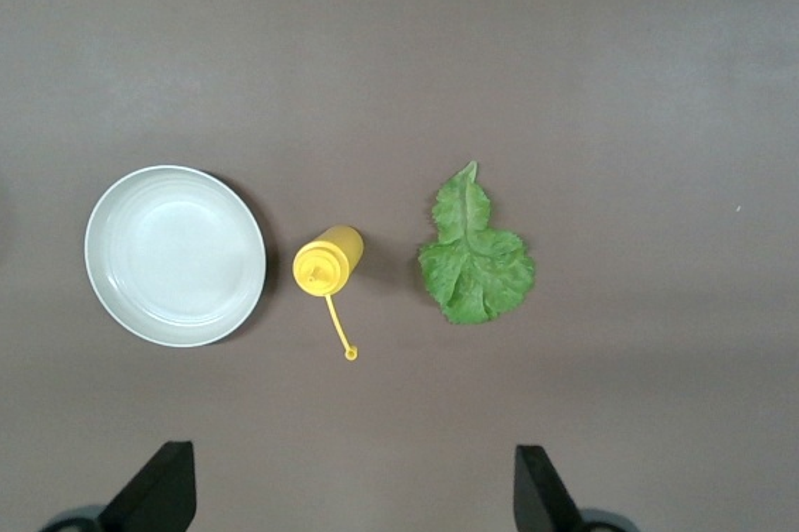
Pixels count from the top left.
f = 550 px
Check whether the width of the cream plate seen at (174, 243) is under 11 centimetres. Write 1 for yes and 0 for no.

0

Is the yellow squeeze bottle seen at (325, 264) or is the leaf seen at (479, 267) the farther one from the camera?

the leaf

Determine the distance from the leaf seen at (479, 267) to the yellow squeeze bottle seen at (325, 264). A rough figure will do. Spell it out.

twenty centimetres

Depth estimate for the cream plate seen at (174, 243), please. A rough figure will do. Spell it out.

sixty centimetres

